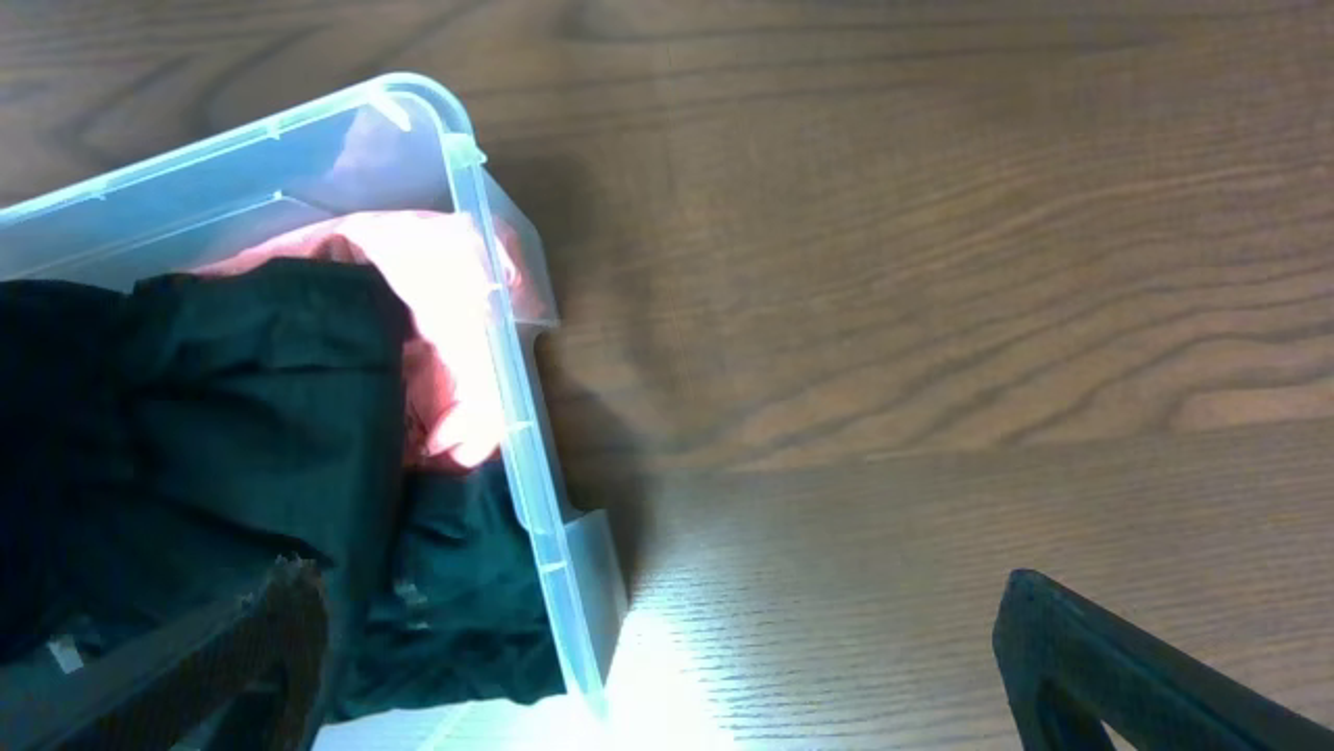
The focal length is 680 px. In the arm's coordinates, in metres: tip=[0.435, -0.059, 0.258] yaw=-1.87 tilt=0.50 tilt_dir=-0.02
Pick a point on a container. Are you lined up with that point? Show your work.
Container: pixel (367, 149)
Going straight down, the gripper lands at: (736, 463)
Offset right in the image ≈ -0.147 m
Offset up in the image ≈ 0.135 m
Image right, in the arm's axes = (cos(yaw), sin(yaw)) = (cos(-1.87), sin(-1.87)) = (-0.295, -0.956)
Image up, in the arm's axes = (-sin(yaw), cos(yaw)) = (0.956, -0.295)
Move = offset right × image right + offset up × image up = -0.147 × (-0.295, -0.956) + 0.135 × (0.956, -0.295) = (0.172, 0.101) m
Target = tip + move = (0.435, -0.059) + (0.172, 0.101) = (0.607, 0.042) m
Length of the move = √(0.172² + 0.101²) = 0.199 m
Lined up (within 0.02 m)? 0.199 ≥ 0.02, so no
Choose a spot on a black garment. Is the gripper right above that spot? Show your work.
Black garment: pixel (455, 643)
Going straight down, the gripper lands at: (736, 463)
Offset right in the image ≈ -0.125 m
Offset up in the image ≈ -0.079 m
Image right, in the arm's axes = (cos(yaw), sin(yaw)) = (cos(-1.87), sin(-1.87)) = (-0.295, -0.956)
Image up, in the arm's axes = (-sin(yaw), cos(yaw)) = (0.956, -0.295)
Move = offset right × image right + offset up × image up = -0.125 × (-0.295, -0.956) + (-0.079) × (0.956, -0.295) = (-0.039, 0.143) m
Target = tip + move = (0.435, -0.059) + (-0.039, 0.143) = (0.396, 0.084) m
Length of the move = √((-0.039)² + 0.143²) = 0.148 m
Lined up (within 0.02 m)? 0.148 ≥ 0.02, so no
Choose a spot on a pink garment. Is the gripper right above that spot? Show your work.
Pink garment: pixel (424, 247)
Going straight down, the gripper lands at: (736, 463)
Offset right in the image ≈ -0.134 m
Offset up in the image ≈ 0.099 m
Image right, in the arm's axes = (cos(yaw), sin(yaw)) = (cos(-1.87), sin(-1.87)) = (-0.295, -0.956)
Image up, in the arm's axes = (-sin(yaw), cos(yaw)) = (0.956, -0.295)
Move = offset right × image right + offset up × image up = -0.134 × (-0.295, -0.956) + 0.099 × (0.956, -0.295) = (0.134, 0.099) m
Target = tip + move = (0.435, -0.059) + (0.134, 0.099) = (0.569, 0.040) m
Length of the move = √(0.134² + 0.099²) = 0.167 m
Lined up (within 0.02 m)? 0.167 ≥ 0.02, so no
